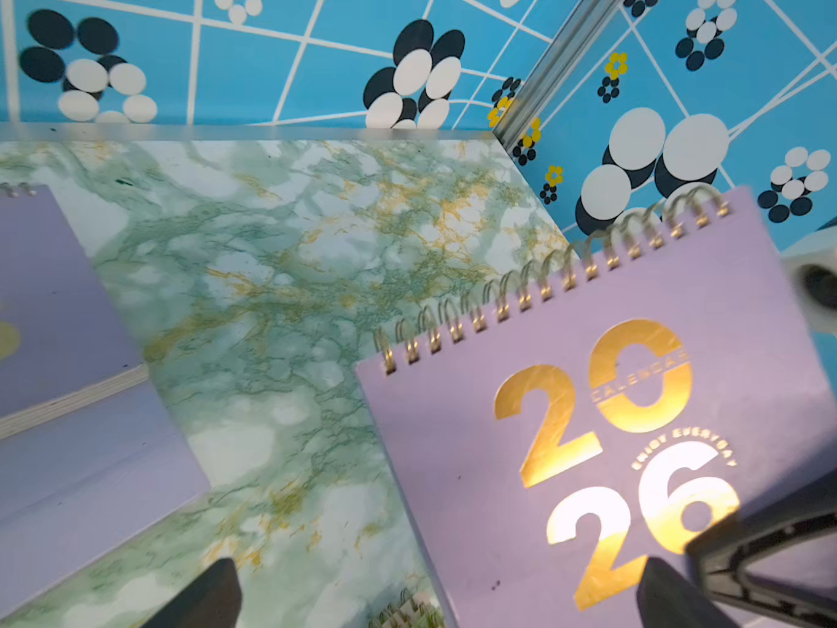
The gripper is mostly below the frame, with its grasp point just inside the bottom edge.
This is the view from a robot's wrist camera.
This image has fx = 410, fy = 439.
Prompt: Where does the lilac card-covered calendar seen at (459, 477) sit laterally compared with the fingertips, in cm? Digits only. Positive means right.
Response: +1.0

Prompt: Please report the distance between the lens and the lilac card-covered calendar seen at (459, 477). (Unit: cm) Digits only.
Response: 14.3

